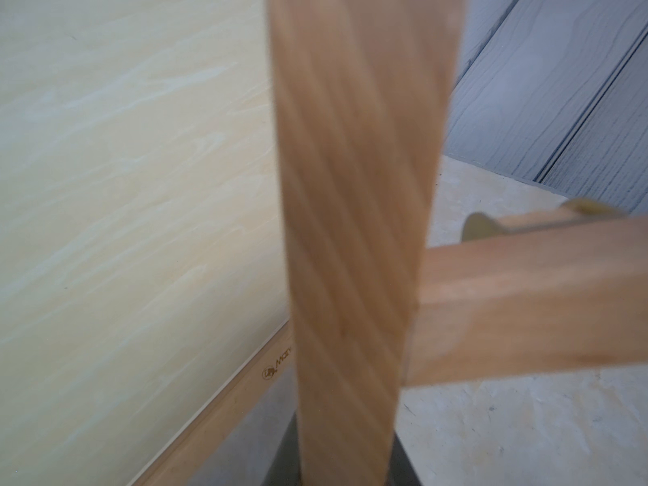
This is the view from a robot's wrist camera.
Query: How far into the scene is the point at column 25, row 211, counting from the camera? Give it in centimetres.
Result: Somewhere near 12.4 centimetres.
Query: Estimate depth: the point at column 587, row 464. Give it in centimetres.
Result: That's 17.8 centimetres.
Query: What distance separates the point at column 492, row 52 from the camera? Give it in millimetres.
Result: 405 millimetres or so.
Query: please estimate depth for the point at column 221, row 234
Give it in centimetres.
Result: Depth: 18.6 centimetres.
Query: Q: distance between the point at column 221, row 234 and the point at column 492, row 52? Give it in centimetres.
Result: Approximately 46.2 centimetres.
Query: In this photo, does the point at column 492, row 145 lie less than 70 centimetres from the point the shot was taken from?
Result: Yep.
